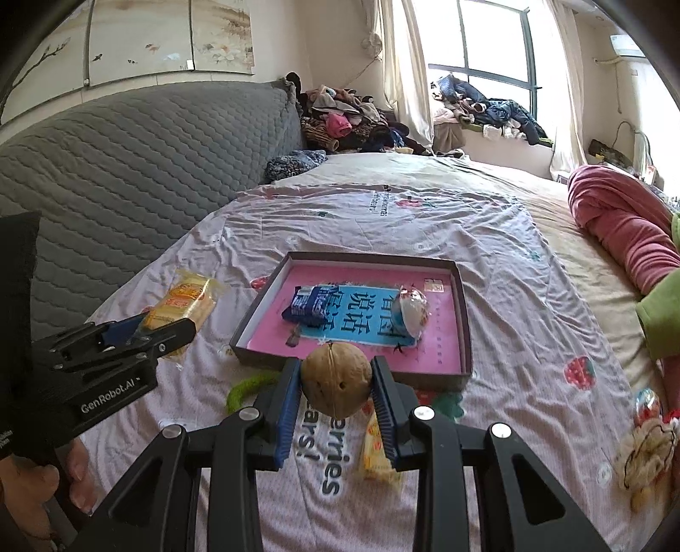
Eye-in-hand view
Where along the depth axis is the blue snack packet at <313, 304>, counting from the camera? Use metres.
The depth is 0.374 metres.

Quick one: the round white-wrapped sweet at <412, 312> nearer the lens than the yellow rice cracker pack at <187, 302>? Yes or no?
No.

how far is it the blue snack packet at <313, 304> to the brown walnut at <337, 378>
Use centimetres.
Looks like 27.4 centimetres.

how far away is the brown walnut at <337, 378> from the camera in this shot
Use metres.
Maybe 0.103 metres.

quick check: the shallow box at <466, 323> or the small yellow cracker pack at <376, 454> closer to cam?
It looks like the small yellow cracker pack is nearer.

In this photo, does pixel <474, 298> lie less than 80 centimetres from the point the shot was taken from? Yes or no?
Yes.

